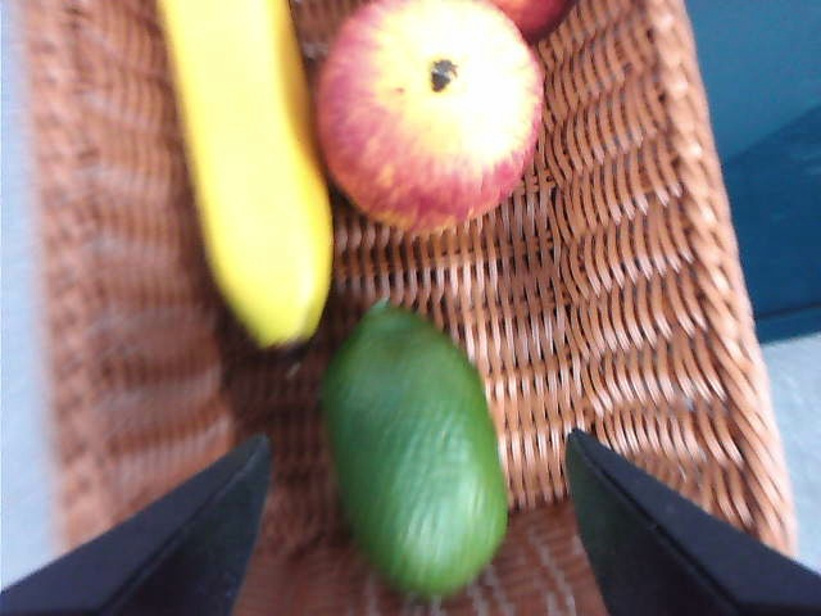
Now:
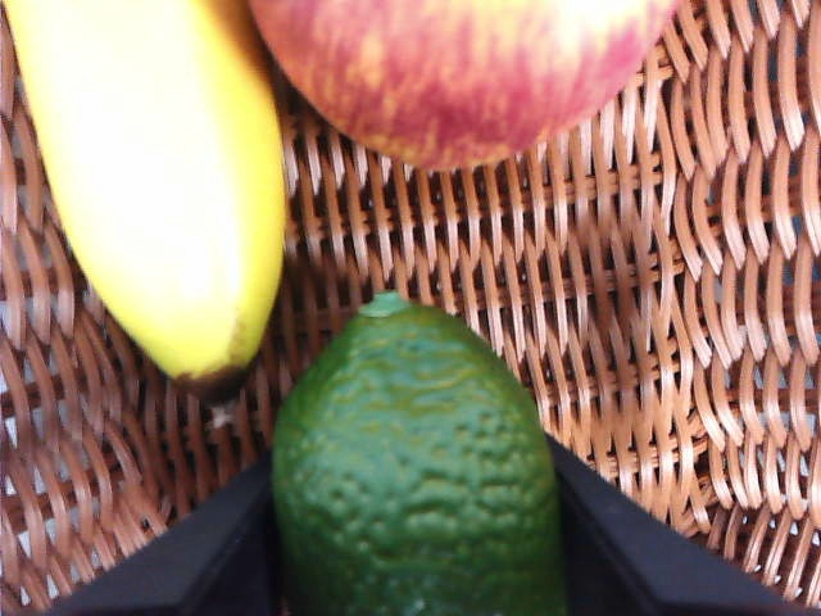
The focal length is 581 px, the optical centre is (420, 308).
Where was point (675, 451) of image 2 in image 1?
[573, 421]
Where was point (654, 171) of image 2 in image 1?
[548, 241]
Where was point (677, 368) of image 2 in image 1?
[571, 365]
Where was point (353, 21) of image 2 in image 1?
[381, 156]
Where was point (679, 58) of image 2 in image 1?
[558, 176]
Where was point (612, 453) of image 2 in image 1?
[532, 420]
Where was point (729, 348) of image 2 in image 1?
[598, 349]
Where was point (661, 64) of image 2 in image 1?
[548, 179]
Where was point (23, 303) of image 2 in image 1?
[175, 306]
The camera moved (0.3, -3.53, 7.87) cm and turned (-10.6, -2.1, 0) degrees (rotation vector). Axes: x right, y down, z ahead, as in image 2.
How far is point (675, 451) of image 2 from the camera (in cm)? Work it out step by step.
Same point in image 1: (573, 421)
Lens distortion: small
With the camera's turn undone = (573, 421) rotated by (10.6, 2.1, 0) degrees = (593, 313)
Parallax in y = 313 - 451 = -138 px
Pixels from centre = 313 - 308 = 5 px
Depth = (focal length * move down - pixels from centre * move ahead) / parallax = (581 * (-3.53) - 5 * 7.87) / (-138) = (-2050.93 - 39.35) / (-138) = -2090.28 / (-138) = 15.1 cm
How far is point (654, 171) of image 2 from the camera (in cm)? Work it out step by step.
Same point in image 1: (548, 241)
Lens distortion: small
With the camera's turn undone = (548, 241) rotated by (10.6, 2.1, 0) degrees = (576, 127)
Parallax in x = 576 - 654 = -78 px
Pixels from centre = 576 - 420 = 156 px
Depth = (focal length * move right - pixels from centre * move ahead) / parallax = (581 * 0.3 - 156 * 7.87) / (-78) = (174.3 - 1227.72) / (-78) = -1053.42 / (-78) = 13.5 cm
